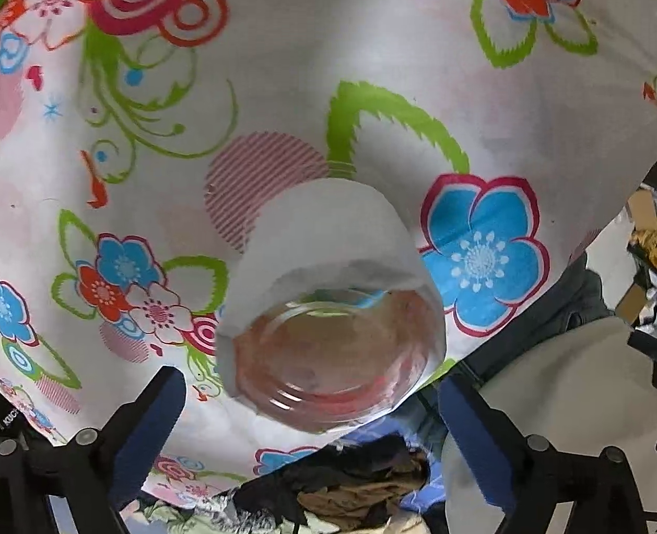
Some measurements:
depth from camera for the spot at pixel (175, 355)
1: 4.1 cm
2: 10.8 cm
3: 17.5 cm
4: 6.6 cm
Answer: 3
Please report the distance between the lens and the spot at pixel (544, 176).
1: 12.5 cm
2: 6.0 cm
Answer: 1
In three-dimensional space, how far apart are the spot at pixel (574, 166) and the spot at pixel (497, 283)?
1: 60.8 cm
2: 30.4 cm
3: 15.2 cm
4: 7.6 cm
Answer: 4
Tell me the distance between the camera and the spot at pixel (574, 166).
1: 4.0 cm
2: 12.1 cm
3: 5.7 cm
4: 8.3 cm
Answer: 2
which of the spot at pixel (501, 416) and the spot at pixel (215, 233) does the camera see from farther away
1: the spot at pixel (501, 416)
2: the spot at pixel (215, 233)
Answer: 2
Tell me the distance from the viewpoint to the spot at pixel (104, 229).
1: 6.8 cm
2: 13.4 cm
Answer: 2
What's the camera's distance to the spot at pixel (497, 283)?
1: 31.7 cm
2: 15.2 cm
3: 65.9 cm
Answer: 2
